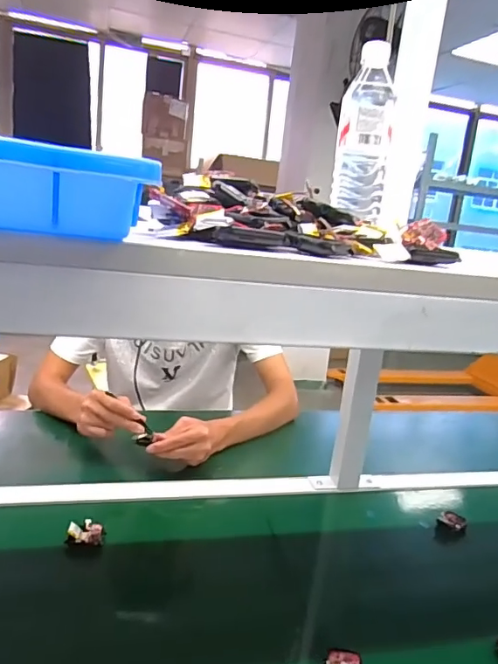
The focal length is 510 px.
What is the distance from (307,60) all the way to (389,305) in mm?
2590

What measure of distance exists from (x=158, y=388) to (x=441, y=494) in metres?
0.615

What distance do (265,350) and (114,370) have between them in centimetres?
34.4

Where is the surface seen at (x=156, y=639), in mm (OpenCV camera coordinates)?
(-171, 573, 939)

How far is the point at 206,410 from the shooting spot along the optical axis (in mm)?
1186

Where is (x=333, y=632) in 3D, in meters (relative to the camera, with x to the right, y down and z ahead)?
(0.136, 0.483, 0.813)

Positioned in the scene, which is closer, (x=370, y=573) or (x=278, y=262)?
(x=278, y=262)

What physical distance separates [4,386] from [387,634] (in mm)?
2056

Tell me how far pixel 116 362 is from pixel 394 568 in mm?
686

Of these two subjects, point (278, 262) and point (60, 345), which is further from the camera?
point (60, 345)

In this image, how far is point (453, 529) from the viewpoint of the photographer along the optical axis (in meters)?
0.754

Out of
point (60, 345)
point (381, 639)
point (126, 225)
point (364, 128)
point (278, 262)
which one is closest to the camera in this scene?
point (126, 225)

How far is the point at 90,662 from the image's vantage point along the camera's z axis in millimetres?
898

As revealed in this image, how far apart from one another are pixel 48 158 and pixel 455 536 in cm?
75.2

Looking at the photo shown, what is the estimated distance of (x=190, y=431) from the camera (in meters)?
0.819

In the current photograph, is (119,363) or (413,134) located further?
(119,363)

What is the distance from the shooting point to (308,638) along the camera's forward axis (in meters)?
0.882

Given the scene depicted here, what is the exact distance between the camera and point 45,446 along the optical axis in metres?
0.880

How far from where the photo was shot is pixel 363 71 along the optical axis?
0.590 meters

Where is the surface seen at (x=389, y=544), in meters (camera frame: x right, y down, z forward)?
(0.203, 0.307, 0.730)

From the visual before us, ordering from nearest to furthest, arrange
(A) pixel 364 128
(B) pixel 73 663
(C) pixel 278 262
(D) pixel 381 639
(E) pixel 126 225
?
(E) pixel 126 225 < (C) pixel 278 262 < (A) pixel 364 128 < (D) pixel 381 639 < (B) pixel 73 663

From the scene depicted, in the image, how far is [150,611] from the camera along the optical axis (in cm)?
95.1

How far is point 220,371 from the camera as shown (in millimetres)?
1158
